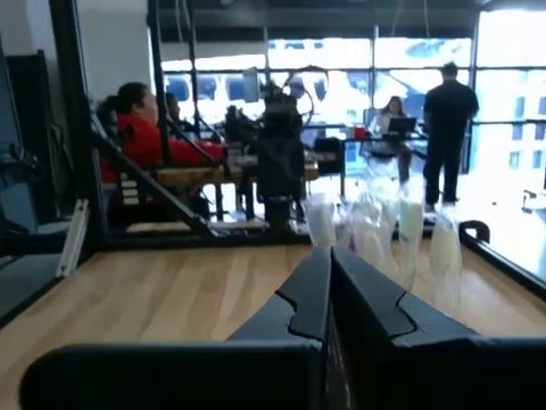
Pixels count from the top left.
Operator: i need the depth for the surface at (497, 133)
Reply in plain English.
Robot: I'd say 4.26m.
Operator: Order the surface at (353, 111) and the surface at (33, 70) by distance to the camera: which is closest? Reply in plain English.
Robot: The surface at (33, 70), it seems.
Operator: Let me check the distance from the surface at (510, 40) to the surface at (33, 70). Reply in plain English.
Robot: About 4.97m.
